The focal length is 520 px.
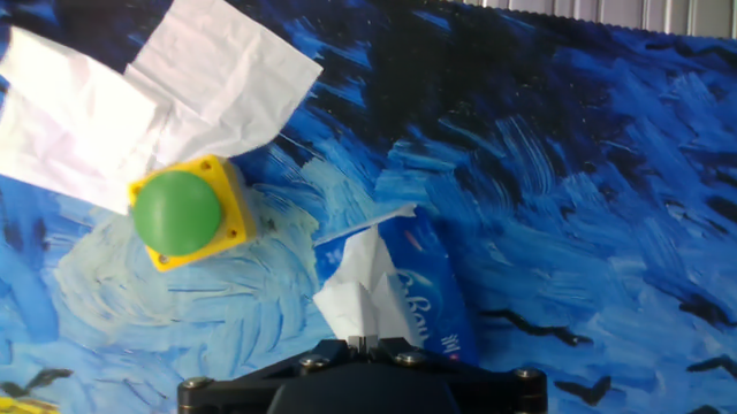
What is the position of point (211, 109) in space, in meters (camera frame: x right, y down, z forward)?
(-0.138, -0.080, 0.448)

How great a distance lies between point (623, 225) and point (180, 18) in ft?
1.377

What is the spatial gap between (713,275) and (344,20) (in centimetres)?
38.3

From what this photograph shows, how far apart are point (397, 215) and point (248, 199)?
0.125 meters

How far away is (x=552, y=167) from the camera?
44.6cm

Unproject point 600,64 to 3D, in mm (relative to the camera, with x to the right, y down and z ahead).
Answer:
(197, -118, 450)

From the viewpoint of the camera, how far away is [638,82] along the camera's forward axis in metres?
0.449

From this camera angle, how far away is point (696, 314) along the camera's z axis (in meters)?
0.442

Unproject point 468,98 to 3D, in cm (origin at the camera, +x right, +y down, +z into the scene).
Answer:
(8.3, -9.0, 44.9)

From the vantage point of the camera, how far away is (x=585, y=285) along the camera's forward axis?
44.3 centimetres

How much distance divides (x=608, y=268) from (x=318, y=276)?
0.247 metres

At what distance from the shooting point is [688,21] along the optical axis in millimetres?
452

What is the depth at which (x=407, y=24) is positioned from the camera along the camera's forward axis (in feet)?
1.484

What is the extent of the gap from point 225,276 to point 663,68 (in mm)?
417

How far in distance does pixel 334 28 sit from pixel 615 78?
0.807ft

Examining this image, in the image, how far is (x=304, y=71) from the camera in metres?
0.451

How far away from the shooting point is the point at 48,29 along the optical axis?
0.452m

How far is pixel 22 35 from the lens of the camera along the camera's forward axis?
1.472 ft
